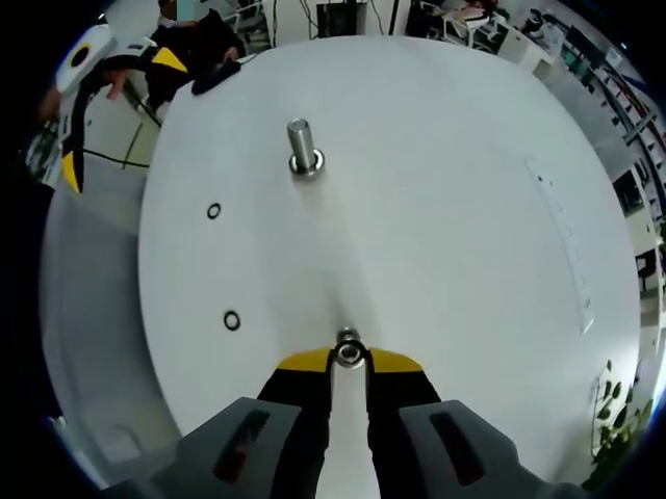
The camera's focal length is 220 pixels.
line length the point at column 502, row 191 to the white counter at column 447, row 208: 9 centimetres
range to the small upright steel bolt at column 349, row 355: 12 centimetres
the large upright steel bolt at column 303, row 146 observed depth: 17 centimetres
